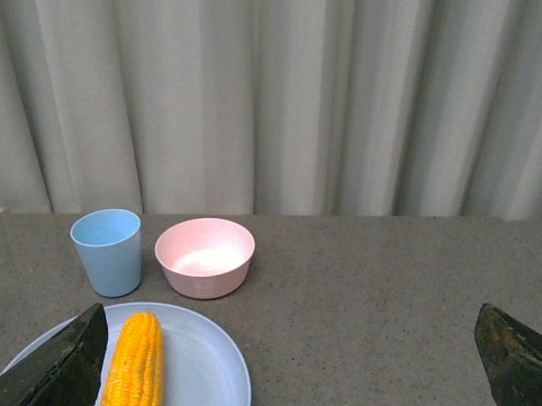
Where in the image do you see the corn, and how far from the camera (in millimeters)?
<129, 394>, 341 mm
